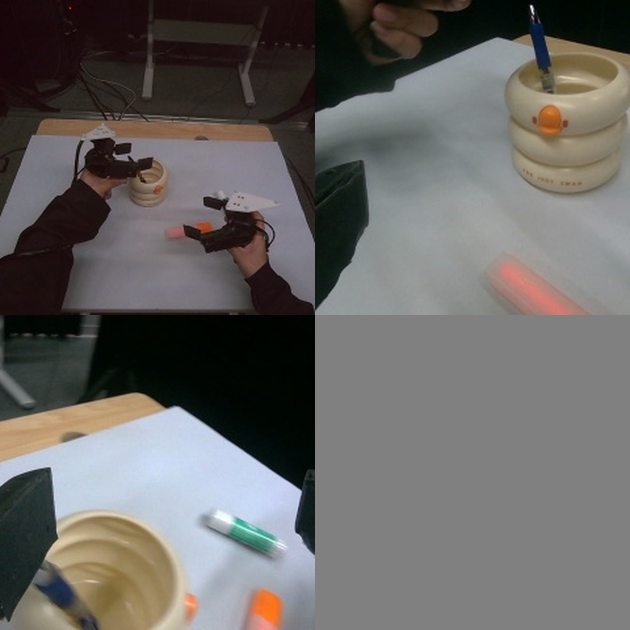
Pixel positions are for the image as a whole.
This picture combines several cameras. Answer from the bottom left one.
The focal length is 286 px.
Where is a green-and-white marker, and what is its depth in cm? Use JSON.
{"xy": [246, 532], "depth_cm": 34.4}
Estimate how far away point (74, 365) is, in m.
2.059
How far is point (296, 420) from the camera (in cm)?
106.8
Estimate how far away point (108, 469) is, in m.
0.380
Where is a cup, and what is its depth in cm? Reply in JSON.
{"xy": [121, 571], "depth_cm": 23.3}
